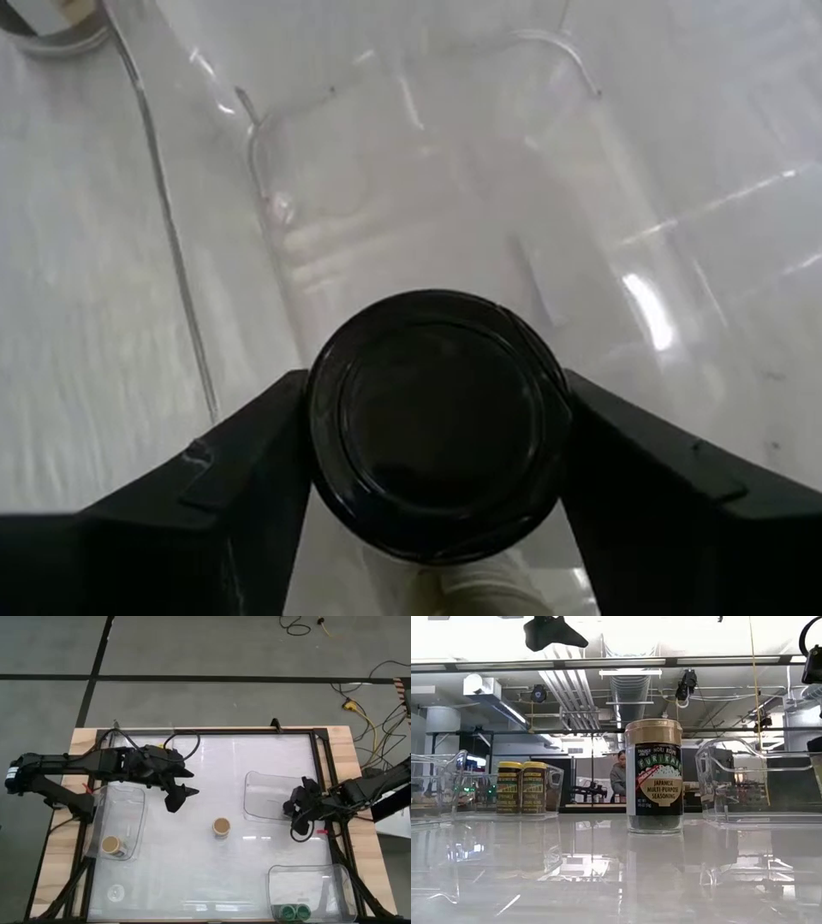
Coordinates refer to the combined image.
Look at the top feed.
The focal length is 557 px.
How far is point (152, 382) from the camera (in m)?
0.206
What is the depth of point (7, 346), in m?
0.213
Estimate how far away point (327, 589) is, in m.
0.186
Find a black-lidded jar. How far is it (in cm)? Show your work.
Position in the image: (438, 421)
Edges: (424, 291), (458, 562)
Span in pixels = sqrt((458 - 424)**2 + (562 - 291)**2) = 273 px
Actual span ~ 4.4 cm
Distance from the camera = focal length * actual span / span in pixels = 557 * 4.4 / 273 = 9.0 cm
